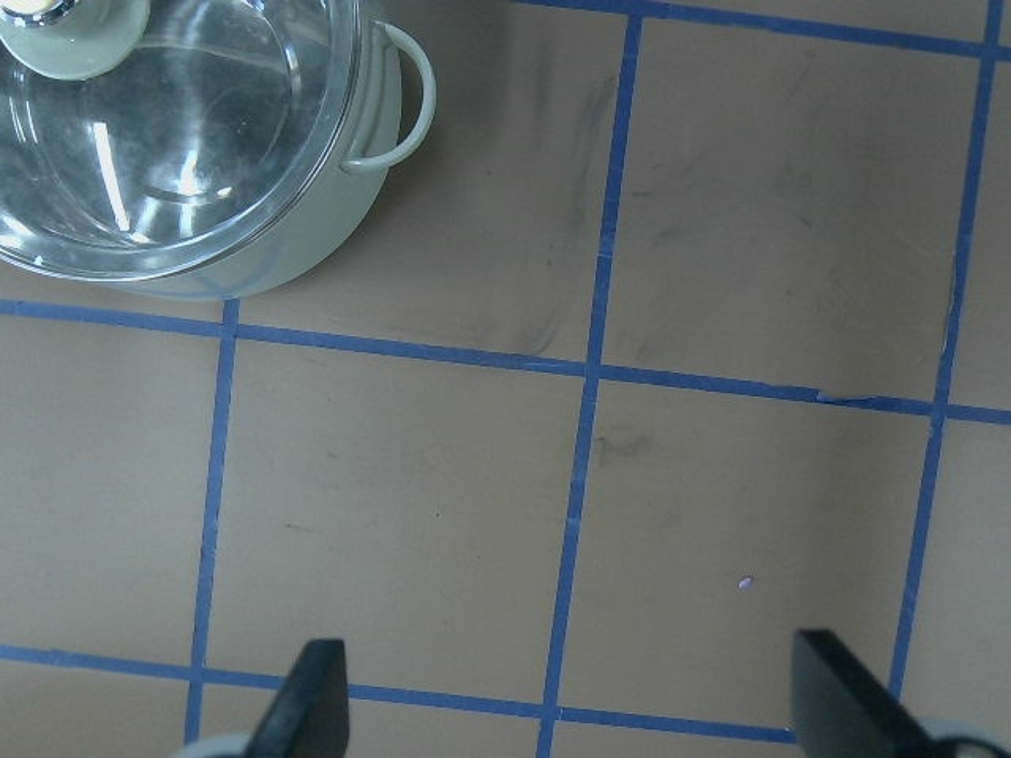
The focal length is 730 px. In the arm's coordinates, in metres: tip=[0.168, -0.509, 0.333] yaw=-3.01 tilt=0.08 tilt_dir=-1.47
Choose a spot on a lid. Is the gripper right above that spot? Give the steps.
Lid: at (152, 166)
Spot straight below the gripper: (528, 456)
Offset right in the image ≈ -0.205 m
Offset up in the image ≈ 0.175 m
Image right, in the arm's axes = (cos(yaw), sin(yaw)) = (cos(-3.01), sin(-3.01)) = (-0.991, -0.131)
Image up, in the arm's axes = (-sin(yaw), cos(yaw)) = (0.131, -0.991)
Move = offset right × image right + offset up × image up = -0.205 × (-0.991, -0.131) + 0.175 × (0.131, -0.991) = (0.226, -0.147) m
New position = tip + move = (0.168, -0.509) + (0.226, -0.147) = (0.394, -0.656) m
Length of the move = √(0.226² + (-0.147)²) = 0.270 m
Lined up (within 0.02 m)? 0.270 ≥ 0.02, so no
